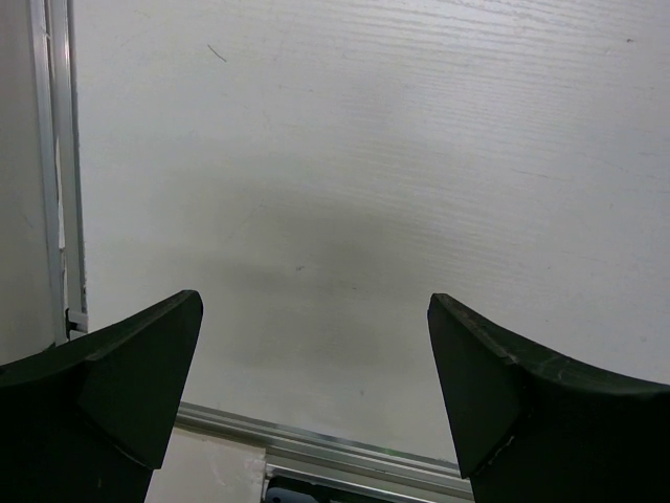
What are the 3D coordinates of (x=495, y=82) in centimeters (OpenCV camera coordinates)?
(9.0, -9.3, 21.9)

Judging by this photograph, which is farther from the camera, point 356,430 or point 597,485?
point 356,430

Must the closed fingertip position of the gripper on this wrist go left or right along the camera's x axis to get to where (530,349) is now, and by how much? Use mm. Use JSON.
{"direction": "right", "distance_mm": 51}

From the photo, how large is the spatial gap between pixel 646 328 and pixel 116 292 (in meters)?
0.357

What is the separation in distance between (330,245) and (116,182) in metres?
0.146

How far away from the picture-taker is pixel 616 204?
232 millimetres

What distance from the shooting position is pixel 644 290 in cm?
24.7

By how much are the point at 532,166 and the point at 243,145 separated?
0.553 feet

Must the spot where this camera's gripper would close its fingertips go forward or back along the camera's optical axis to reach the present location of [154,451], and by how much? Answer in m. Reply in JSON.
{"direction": "back", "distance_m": 0.037}

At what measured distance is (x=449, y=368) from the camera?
0.407ft

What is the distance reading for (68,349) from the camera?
0.299 feet

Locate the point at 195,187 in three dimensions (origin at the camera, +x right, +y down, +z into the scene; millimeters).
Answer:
(-84, -44, 262)

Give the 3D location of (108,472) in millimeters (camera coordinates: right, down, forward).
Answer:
(-48, 48, 89)

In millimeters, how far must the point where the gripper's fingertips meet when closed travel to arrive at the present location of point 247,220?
130

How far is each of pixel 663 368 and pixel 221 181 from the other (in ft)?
1.009

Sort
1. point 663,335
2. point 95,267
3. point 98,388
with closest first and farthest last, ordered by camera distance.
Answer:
point 98,388 < point 663,335 < point 95,267

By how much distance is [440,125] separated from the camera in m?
0.230

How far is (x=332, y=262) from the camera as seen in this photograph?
26.7 cm

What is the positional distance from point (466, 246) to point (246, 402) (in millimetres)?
201

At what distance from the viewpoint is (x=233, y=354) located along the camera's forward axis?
0.995ft

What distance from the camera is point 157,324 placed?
0.373ft

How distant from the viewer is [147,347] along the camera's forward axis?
107 mm

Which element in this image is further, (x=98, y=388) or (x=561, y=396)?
(x=98, y=388)

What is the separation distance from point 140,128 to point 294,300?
146mm

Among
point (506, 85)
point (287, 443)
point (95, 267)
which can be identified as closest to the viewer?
point (506, 85)

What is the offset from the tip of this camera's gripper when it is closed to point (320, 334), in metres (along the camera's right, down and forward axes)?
(0.001, 0.038, 0.137)

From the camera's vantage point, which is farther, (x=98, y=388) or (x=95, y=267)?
(x=95, y=267)
